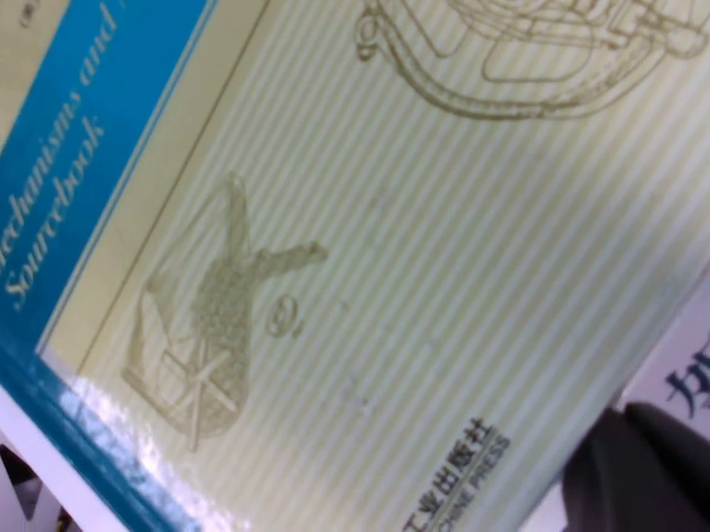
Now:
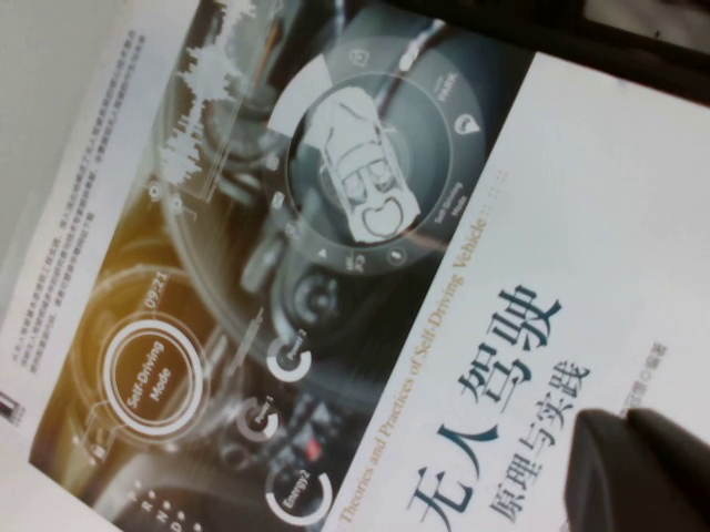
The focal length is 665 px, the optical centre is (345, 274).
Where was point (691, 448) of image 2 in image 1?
on the gripper
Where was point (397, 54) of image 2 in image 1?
out of view
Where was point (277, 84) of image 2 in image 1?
out of view
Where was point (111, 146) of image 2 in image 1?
out of view
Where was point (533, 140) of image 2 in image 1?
out of view
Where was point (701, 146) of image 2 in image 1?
out of view
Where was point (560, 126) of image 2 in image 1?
out of view
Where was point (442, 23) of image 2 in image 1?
out of view
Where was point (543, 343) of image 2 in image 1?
out of view
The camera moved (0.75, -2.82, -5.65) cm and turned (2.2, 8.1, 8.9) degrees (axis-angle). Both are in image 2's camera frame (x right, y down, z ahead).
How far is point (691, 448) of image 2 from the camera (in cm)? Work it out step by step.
Match in image 1: it moves with the camera, so can't triangulate
Depth ≈ 9.8 cm
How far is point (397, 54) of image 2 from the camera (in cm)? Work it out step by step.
Match in image 1: out of view, so can't triangulate
Depth ≈ 19.6 cm
